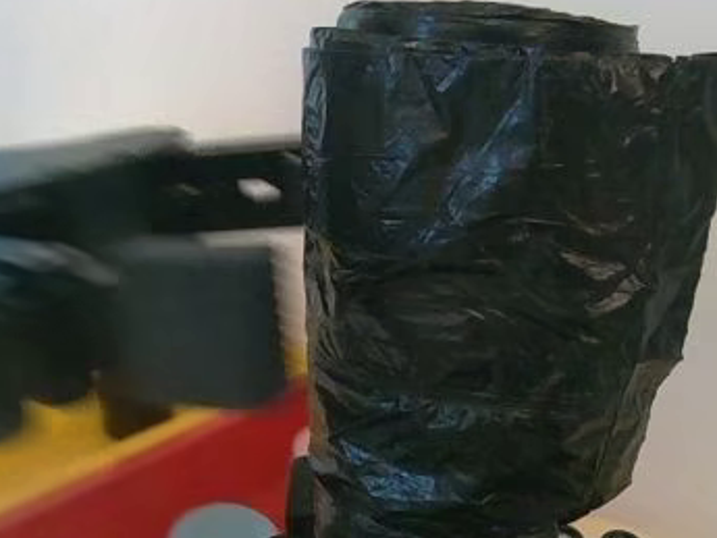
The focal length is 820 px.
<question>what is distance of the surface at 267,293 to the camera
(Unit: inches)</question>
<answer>I'd say 4.3 in.</answer>
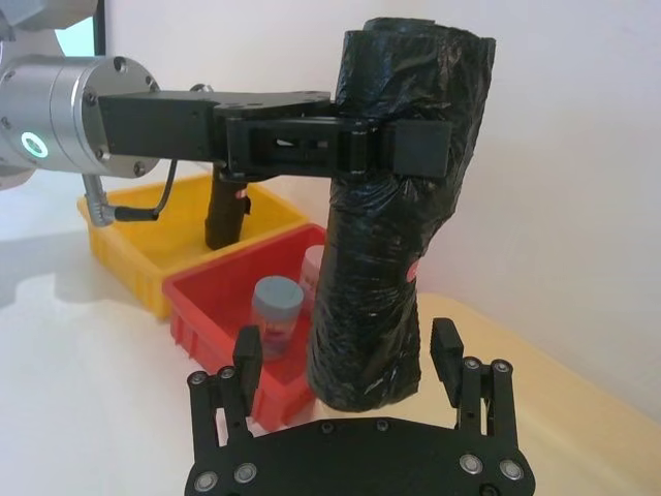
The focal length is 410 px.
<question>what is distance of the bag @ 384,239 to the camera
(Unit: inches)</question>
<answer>I'd say 6.2 in.</answer>
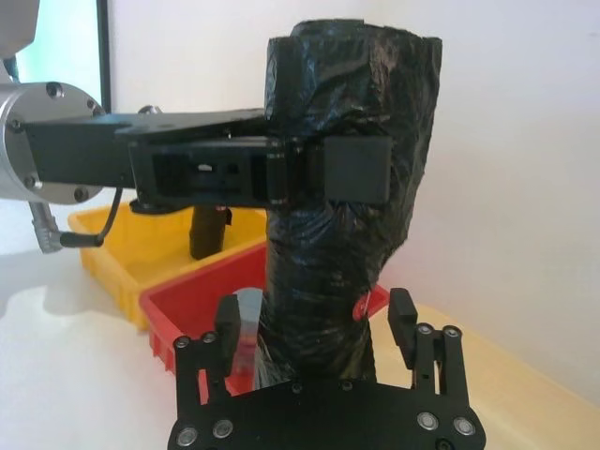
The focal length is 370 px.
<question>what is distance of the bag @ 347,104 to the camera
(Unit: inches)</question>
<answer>I'd say 4.1 in.</answer>
